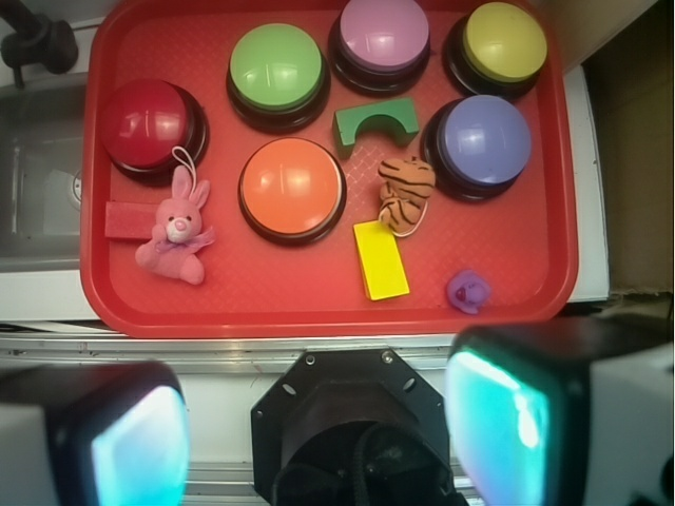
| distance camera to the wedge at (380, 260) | 27.8 centimetres |
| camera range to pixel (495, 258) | 29.2 centimetres |
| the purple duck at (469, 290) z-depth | 27.7 centimetres |
